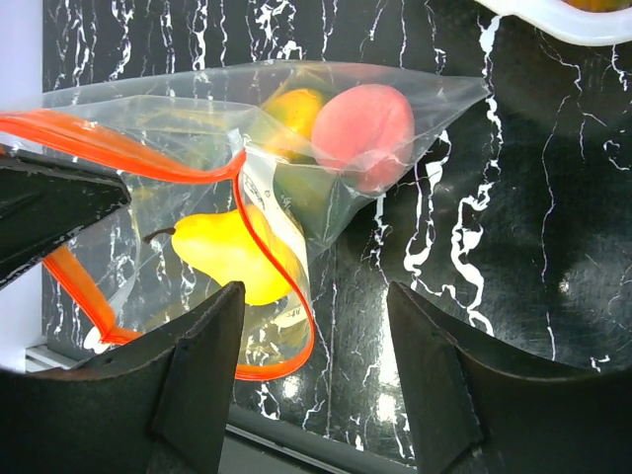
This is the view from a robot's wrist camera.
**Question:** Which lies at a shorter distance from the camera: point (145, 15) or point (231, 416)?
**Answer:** Point (231, 416)

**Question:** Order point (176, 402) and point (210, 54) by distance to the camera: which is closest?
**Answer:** Point (176, 402)

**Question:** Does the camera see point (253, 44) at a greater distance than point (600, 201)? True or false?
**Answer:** True

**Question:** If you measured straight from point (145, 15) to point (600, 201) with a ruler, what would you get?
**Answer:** 56.3 centimetres

